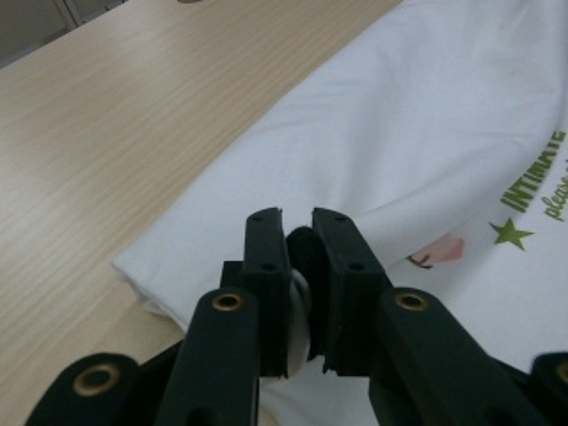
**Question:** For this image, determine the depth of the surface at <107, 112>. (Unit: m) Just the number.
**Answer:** 0.290

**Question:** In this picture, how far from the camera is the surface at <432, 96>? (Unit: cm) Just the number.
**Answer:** 22.3

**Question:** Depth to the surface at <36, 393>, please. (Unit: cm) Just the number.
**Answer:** 15.5

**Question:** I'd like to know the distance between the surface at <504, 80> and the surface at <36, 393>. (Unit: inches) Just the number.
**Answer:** 11.0

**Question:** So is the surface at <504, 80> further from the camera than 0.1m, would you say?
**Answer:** yes

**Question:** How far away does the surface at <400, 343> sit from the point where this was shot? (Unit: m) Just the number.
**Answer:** 0.062

